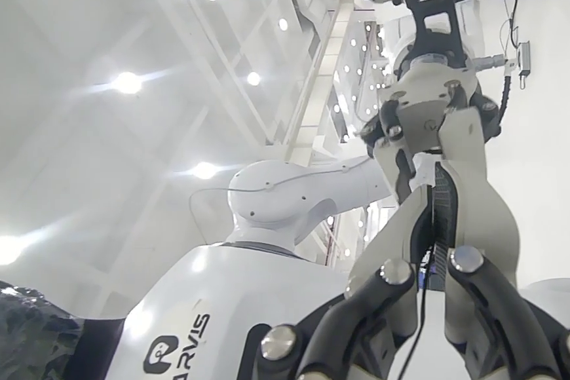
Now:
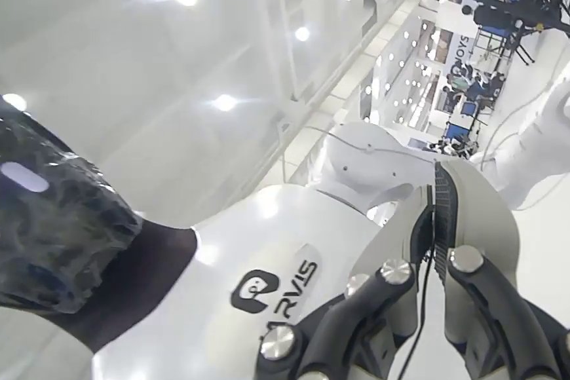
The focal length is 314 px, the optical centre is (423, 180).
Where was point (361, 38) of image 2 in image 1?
[312, 61]
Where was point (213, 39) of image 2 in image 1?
[169, 114]
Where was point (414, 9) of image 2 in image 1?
[351, 15]
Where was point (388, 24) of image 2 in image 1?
[331, 39]
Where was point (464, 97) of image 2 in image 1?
hidden
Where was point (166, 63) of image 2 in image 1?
[134, 152]
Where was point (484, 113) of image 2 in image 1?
hidden
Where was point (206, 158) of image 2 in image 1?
[205, 226]
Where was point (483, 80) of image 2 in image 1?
hidden
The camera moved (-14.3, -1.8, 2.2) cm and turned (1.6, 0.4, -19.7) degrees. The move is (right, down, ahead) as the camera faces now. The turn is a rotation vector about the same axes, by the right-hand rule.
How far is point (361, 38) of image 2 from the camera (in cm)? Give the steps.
Same point in image 1: (312, 61)
Lens distortion: small
Without the rotation = (312, 61) rotated by (-1.6, -0.4, 19.7) degrees = (356, 40)
Disparity in x = 356 - 361 = -5 px, too small to triangulate
Depth by eye ≈ 622.2 cm
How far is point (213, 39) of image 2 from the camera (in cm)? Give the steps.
Same point in image 1: (169, 114)
Lens distortion: too large to triangulate
Depth by eye ≈ 347.6 cm
